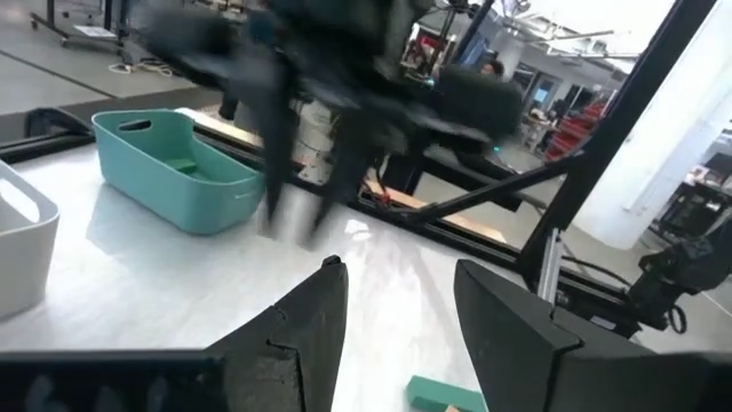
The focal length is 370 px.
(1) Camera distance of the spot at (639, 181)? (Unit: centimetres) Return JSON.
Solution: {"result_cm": 346.4}
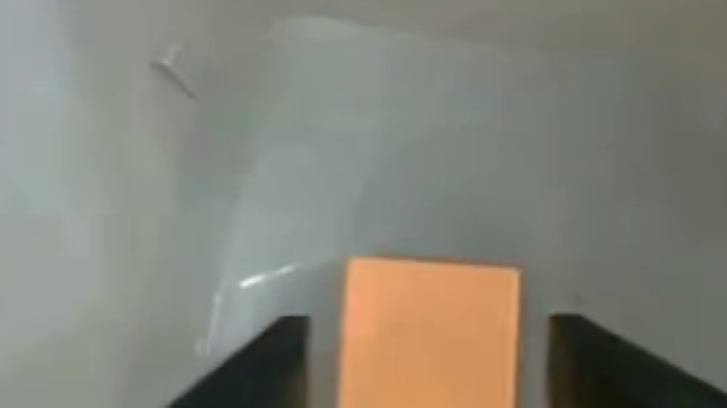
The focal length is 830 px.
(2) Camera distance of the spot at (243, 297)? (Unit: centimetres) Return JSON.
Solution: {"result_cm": 16.3}
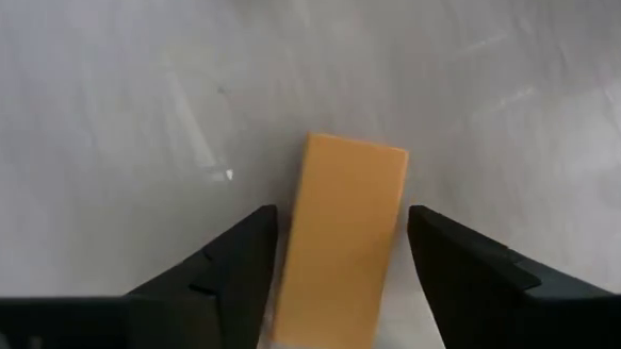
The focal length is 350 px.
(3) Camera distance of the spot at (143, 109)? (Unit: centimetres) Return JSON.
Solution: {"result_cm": 10.7}
